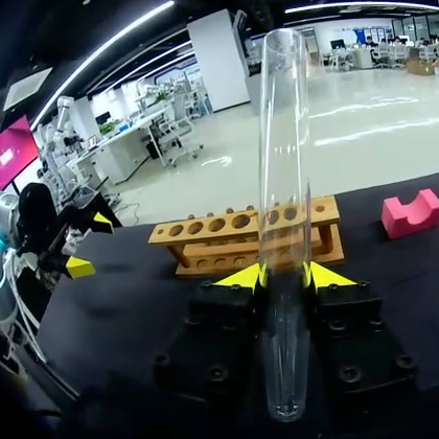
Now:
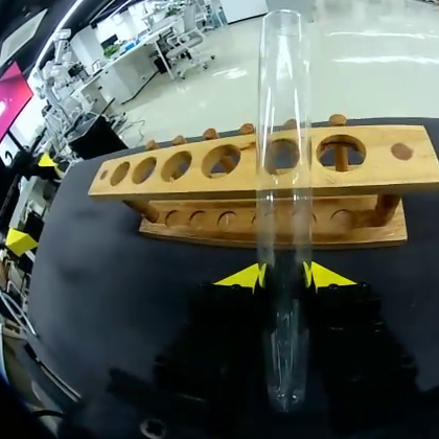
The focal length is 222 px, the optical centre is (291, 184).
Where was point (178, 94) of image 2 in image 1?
[170, 181]
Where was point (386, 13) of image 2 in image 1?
[357, 87]
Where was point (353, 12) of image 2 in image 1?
[327, 91]
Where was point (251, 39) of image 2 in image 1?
[235, 127]
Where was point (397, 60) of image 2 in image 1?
[369, 133]
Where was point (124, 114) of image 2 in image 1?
[119, 195]
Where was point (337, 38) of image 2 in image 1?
[313, 121]
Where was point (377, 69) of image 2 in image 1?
[352, 146]
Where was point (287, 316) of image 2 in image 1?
moved
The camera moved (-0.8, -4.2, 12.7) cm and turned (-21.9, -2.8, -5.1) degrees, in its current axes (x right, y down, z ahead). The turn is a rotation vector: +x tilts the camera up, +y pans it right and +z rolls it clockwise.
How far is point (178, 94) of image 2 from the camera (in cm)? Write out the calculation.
Same point in image 1: (170, 181)
Lens distortion: too large to triangulate
Depth ≈ 219.6 cm
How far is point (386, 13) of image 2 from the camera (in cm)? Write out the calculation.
Same point in image 1: (357, 87)
Lens distortion: too large to triangulate
Depth ≈ 281.3 cm
